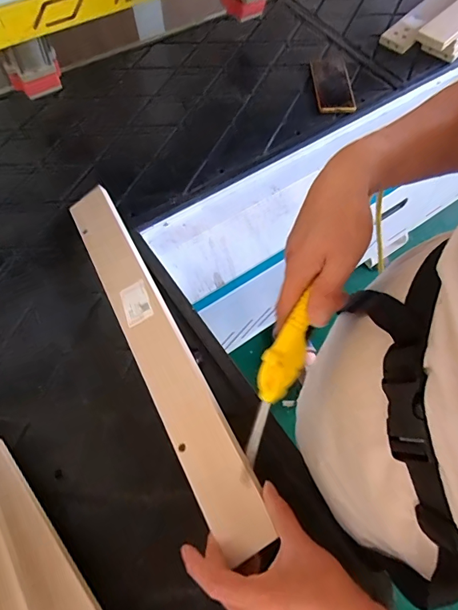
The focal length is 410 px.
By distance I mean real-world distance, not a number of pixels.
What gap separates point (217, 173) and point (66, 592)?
62.8cm

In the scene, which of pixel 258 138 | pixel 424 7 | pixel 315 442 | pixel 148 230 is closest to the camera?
pixel 315 442

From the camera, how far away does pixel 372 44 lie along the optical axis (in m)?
0.917

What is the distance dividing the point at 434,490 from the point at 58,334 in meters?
0.518

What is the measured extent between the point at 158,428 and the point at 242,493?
0.147 metres

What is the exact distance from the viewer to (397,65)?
883mm

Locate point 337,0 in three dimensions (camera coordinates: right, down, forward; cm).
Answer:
(28.6, -80.3, 101.0)

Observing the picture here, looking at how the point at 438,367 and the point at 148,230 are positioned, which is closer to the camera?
the point at 438,367

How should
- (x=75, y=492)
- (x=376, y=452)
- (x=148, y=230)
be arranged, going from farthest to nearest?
(x=148, y=230)
(x=75, y=492)
(x=376, y=452)

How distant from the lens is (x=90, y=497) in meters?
0.522

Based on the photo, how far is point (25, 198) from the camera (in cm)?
72.8

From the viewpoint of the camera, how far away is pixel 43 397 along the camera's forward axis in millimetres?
584

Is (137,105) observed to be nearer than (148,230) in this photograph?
No

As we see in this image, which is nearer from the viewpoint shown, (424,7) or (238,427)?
(238,427)

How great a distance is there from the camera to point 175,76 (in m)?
0.856

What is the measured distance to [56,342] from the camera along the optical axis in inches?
24.20

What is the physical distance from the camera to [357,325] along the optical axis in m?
0.380

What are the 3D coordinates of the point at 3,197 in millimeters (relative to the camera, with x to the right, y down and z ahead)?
(-393, -190, 729)

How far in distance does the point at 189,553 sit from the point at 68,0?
683mm

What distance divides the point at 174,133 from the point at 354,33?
1.794ft

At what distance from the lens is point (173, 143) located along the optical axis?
0.781 metres

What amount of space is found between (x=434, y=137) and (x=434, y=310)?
0.172m

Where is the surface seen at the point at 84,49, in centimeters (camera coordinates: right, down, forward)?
(-37.7, -67.1, 105.0)
